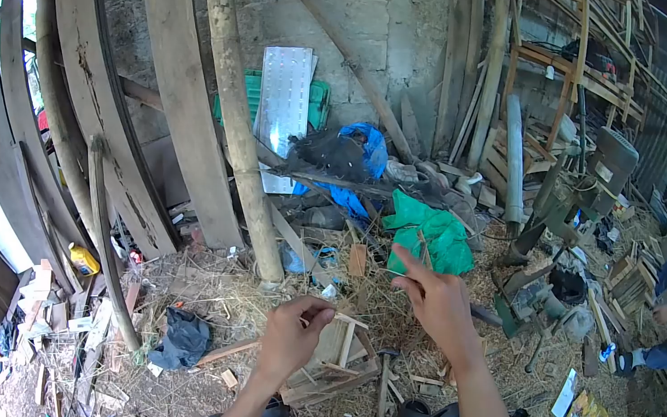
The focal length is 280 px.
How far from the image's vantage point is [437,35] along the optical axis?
1.179 m

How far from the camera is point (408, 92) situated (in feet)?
4.295

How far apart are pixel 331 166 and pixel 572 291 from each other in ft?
3.865

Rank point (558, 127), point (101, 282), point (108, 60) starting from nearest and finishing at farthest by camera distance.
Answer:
point (108, 60)
point (101, 282)
point (558, 127)

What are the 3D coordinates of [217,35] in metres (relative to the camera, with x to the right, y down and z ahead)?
(-0.320, -0.511, 0.638)

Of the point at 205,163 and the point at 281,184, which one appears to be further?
the point at 281,184

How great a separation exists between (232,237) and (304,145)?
1.580 ft

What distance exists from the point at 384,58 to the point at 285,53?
1.610 ft

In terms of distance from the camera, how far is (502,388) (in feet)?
2.194

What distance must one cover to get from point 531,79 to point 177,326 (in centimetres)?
252.0

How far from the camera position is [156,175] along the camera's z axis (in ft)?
3.648

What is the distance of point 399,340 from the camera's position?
804mm

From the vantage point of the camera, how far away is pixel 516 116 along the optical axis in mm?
1169

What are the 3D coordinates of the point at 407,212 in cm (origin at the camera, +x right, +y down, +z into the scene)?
(26.3, 1.1, 95.7)

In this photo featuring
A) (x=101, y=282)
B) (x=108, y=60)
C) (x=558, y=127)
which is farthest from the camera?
(x=558, y=127)

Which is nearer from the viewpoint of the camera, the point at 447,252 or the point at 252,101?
the point at 447,252

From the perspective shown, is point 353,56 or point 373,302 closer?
point 373,302

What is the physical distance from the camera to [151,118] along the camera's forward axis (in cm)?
110.3

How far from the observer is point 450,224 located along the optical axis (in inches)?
37.60

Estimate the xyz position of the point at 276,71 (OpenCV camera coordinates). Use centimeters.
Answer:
(-24.3, -62.0, 111.4)

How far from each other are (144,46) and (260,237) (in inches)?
41.52

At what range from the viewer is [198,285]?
0.964 m

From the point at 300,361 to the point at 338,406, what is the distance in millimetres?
552
